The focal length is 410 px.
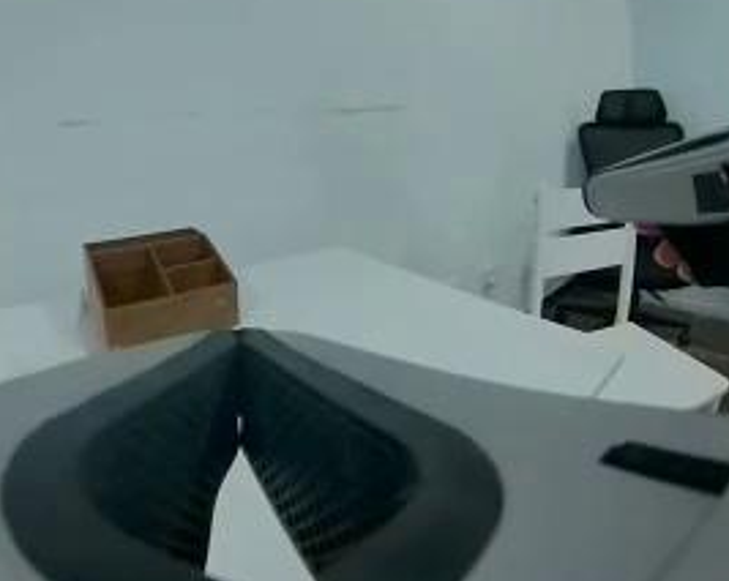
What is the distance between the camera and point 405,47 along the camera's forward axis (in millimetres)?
1179

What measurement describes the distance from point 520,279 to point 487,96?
91.5cm

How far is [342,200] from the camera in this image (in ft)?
3.890

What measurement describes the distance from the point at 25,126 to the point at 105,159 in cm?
18.1

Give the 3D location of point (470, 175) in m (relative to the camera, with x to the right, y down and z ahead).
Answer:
(0.418, -0.413, 1.586)

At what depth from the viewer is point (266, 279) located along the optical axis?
77.4 cm

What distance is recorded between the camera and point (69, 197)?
690 millimetres

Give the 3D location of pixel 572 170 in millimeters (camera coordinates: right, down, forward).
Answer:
(1180, -586, 2271)

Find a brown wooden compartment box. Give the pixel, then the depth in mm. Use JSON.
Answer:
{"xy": [159, 287], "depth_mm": 553}

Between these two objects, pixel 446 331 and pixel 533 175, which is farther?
pixel 533 175

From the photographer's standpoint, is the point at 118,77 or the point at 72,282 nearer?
the point at 118,77

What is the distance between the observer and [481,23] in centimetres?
142.2

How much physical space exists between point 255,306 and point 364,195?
2.181 ft

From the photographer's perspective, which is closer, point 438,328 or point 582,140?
point 438,328

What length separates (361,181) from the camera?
121.2 cm

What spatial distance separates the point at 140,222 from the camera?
0.814 meters

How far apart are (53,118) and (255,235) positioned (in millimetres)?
565

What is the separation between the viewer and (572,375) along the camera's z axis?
543 mm
